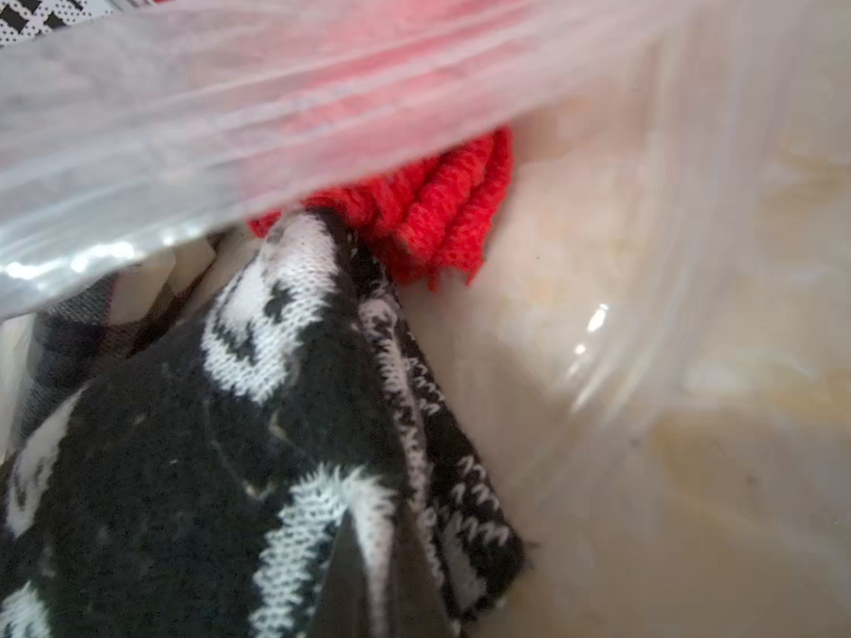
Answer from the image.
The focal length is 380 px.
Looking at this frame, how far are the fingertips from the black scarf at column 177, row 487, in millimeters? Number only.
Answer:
63
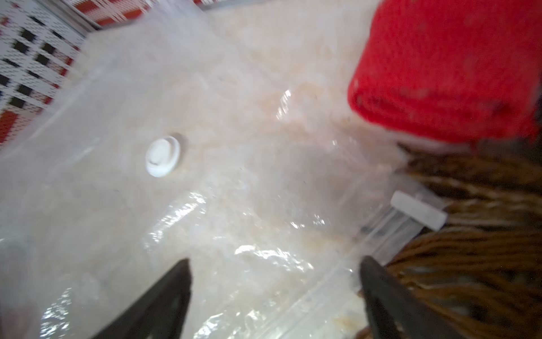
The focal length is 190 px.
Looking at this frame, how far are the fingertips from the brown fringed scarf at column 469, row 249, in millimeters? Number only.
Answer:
127
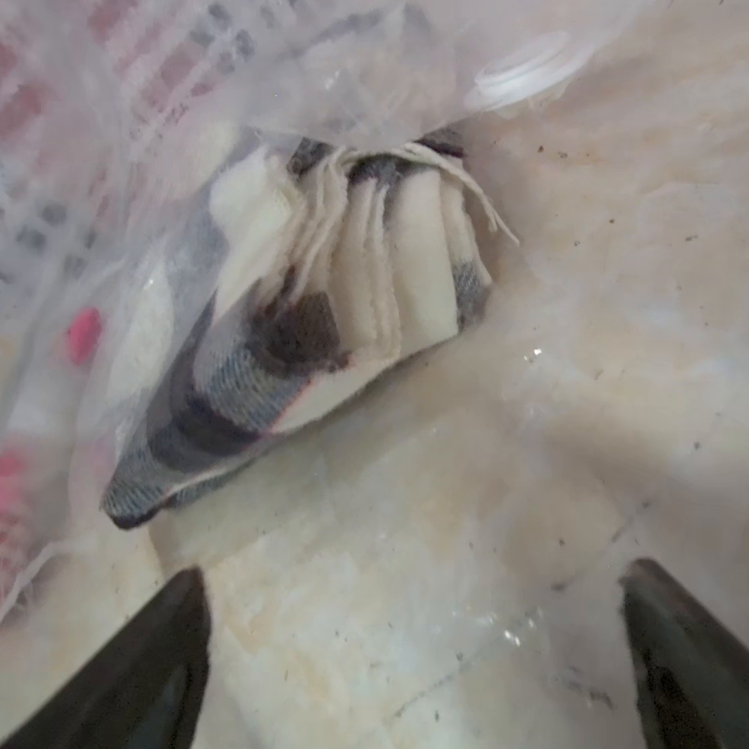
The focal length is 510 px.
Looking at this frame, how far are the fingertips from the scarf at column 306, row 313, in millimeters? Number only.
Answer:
100
